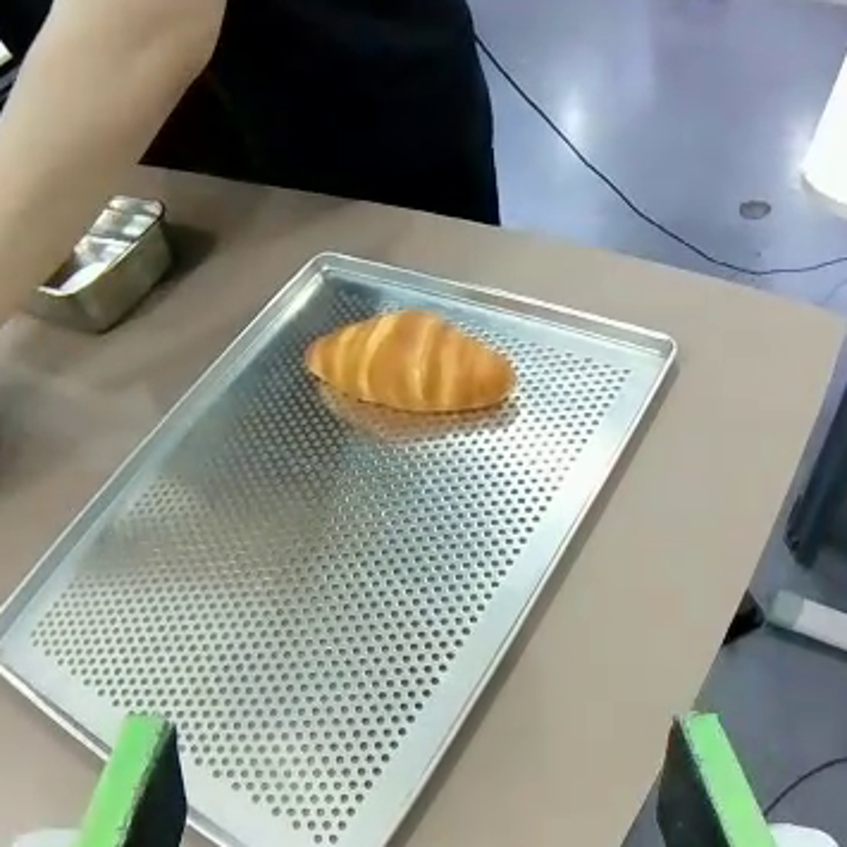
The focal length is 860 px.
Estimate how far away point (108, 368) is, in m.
0.669
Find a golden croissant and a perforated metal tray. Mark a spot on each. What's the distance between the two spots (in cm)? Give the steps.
Golden croissant: at (409, 359), depth ≈ 53.7 cm
Perforated metal tray: at (304, 578), depth ≈ 50.5 cm
Gap in the image plane ≈ 14.8 cm
Depth gap = 53.7 − 50.5 = 3.2 cm
Total distance = √(gap in the image plane² + depth gap²) = √(14.8² + 3.2²) = 15.1 cm
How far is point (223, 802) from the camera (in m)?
0.427
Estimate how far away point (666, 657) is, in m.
0.431
